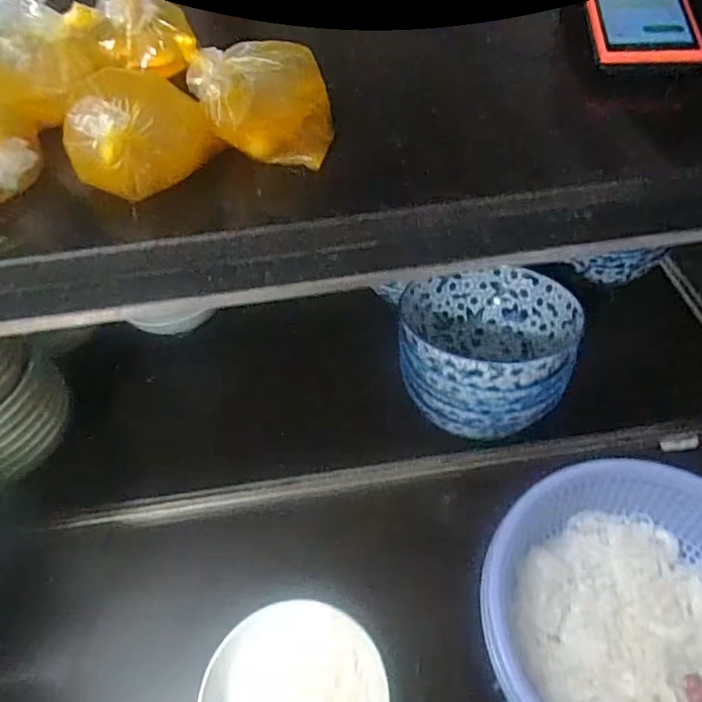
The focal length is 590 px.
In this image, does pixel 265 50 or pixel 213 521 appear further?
pixel 213 521

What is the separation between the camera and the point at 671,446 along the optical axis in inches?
29.25

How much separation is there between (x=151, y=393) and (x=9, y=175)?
44.5 centimetres

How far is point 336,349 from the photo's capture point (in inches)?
38.50

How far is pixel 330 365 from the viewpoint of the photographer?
38.50 inches

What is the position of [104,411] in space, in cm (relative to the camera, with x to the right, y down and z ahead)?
(-32.8, 8.1, 79.0)

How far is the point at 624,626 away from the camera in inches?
22.55

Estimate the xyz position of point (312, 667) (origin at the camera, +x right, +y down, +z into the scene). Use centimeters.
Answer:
(-3.7, 30.7, 57.5)

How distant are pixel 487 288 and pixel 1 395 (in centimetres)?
57.4

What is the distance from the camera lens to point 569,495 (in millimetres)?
616

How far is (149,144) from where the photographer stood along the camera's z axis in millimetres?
426

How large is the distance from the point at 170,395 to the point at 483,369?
0.472 metres

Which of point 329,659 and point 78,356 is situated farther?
point 78,356

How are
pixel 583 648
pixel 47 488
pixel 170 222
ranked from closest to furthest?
pixel 170 222
pixel 583 648
pixel 47 488

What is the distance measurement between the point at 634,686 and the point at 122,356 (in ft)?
2.299

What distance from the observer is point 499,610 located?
1.739 feet

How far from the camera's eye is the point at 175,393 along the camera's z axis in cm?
85.9

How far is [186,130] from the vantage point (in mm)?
444

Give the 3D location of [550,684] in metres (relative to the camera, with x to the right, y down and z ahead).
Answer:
(0.183, 0.304, 0.542)

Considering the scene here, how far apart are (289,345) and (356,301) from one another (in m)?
0.134

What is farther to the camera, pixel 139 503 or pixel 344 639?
pixel 139 503

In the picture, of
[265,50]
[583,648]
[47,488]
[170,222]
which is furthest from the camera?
[47,488]

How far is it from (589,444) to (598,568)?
0.643 ft
